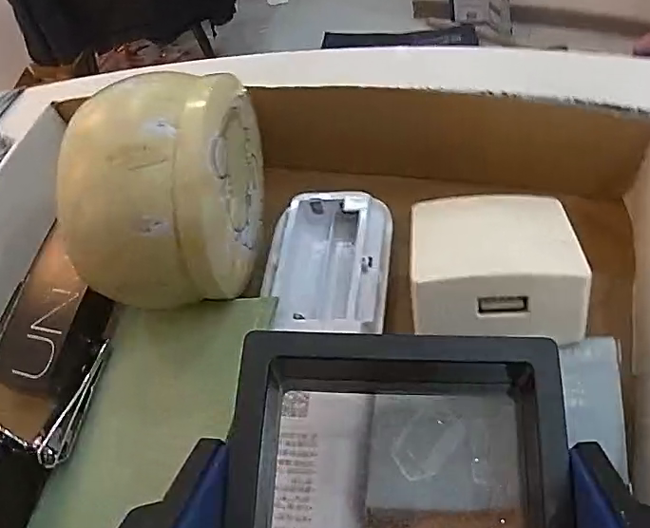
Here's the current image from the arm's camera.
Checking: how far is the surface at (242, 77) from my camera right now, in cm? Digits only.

28.6

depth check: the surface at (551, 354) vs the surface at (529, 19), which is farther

surface at (529, 19)

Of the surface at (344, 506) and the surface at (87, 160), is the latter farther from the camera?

Yes

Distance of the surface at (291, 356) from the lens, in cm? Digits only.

12.4

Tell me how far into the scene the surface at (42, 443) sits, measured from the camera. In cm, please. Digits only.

16.3

